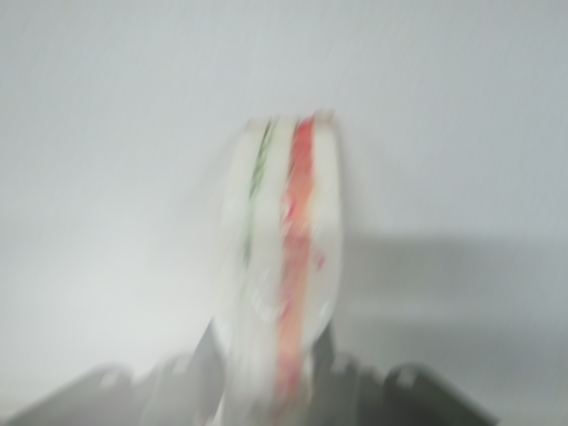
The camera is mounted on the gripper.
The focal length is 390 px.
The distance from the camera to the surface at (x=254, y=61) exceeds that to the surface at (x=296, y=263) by 5.8 centimeters.
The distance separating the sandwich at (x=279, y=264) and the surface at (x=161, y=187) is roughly 10.2 centimeters.
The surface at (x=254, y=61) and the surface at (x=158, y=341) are 16.4 centimeters apart.
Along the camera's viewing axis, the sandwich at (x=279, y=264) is 14.3 centimeters out.
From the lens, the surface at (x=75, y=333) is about 22.8 centimeters away.
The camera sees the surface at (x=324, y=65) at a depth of 19.9 centimeters.
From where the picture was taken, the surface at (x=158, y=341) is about 22.5 centimeters away.
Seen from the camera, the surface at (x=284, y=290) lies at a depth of 13.8 centimeters.
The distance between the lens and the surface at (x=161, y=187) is 21.3 centimeters.
